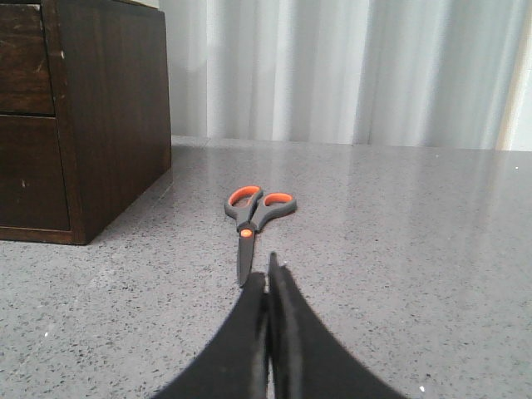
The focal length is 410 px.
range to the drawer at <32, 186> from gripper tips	30 centimetres
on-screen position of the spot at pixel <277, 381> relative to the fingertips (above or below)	below
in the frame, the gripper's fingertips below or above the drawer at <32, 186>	below
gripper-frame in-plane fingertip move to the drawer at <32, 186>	20 centimetres left, 5 centimetres down
